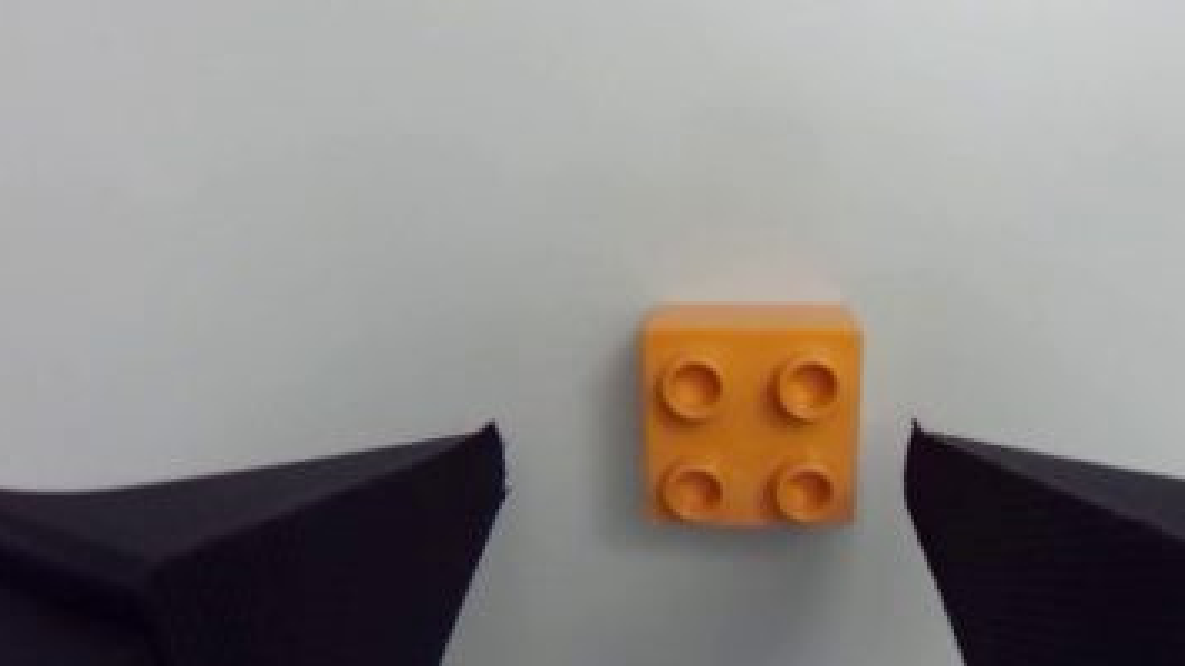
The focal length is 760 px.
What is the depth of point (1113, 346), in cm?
12.2
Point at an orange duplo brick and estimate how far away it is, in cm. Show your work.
Position in the image: (754, 416)
Edge pixels: (644, 414), (858, 414)
Span in pixels = 858 - 644 = 214 px
Physical span ≈ 3.1 cm
Depth = focal length × physical span / span in pixels = 760 × 3.1 / 214 = 11.0 cm
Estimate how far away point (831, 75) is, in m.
0.120
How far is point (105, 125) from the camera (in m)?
0.130
